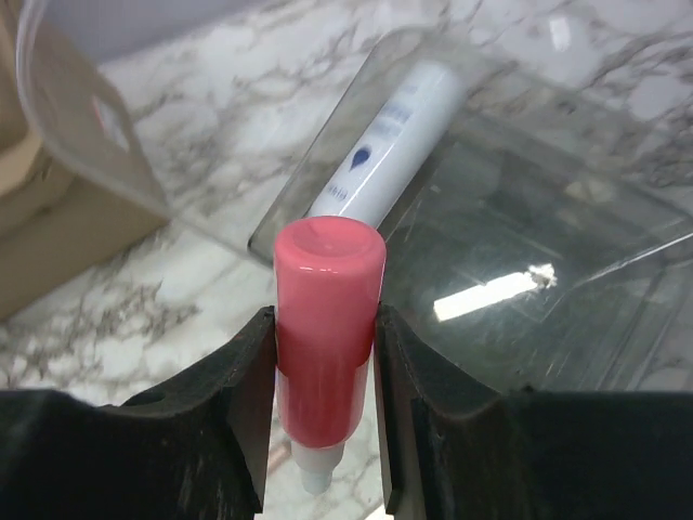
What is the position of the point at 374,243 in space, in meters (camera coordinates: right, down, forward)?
(0.007, -0.006, 0.122)

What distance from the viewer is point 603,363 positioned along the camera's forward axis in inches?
13.95

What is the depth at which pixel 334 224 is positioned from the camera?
0.425 feet

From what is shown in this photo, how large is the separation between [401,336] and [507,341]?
291 millimetres

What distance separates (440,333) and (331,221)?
0.275 meters

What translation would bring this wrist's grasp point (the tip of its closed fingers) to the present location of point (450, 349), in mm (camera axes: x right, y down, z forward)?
(95, 57, 227)

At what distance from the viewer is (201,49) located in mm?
502

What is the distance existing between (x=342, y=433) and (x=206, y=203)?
1.186ft

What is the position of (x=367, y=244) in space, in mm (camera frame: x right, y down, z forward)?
(5, -5, 122)

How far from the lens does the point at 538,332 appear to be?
36.8 centimetres

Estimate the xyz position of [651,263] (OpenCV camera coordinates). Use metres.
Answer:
(0.261, 0.001, 0.363)

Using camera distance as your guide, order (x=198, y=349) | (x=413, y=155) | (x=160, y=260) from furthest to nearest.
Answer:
(x=160, y=260)
(x=198, y=349)
(x=413, y=155)

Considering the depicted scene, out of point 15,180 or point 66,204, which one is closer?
point 15,180

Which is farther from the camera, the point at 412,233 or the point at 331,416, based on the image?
the point at 412,233

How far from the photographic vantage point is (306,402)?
5.50 inches

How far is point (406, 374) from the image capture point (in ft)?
0.285

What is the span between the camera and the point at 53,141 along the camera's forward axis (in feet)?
0.921

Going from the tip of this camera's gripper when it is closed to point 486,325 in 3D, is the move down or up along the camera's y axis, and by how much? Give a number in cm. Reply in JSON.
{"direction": "down", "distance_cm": 3.6}

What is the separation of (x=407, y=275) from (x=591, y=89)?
0.254 m

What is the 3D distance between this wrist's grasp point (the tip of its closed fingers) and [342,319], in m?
0.029

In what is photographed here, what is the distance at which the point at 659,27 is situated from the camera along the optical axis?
1.330ft

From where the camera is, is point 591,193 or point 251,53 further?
point 251,53

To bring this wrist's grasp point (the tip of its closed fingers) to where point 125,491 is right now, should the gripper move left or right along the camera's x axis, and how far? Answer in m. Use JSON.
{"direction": "left", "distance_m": 0.020}

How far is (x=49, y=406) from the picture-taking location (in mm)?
36

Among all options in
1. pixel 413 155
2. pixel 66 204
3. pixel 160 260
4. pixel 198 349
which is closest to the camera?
pixel 413 155

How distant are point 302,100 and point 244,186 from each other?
114mm

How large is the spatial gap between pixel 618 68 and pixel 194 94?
44.8cm
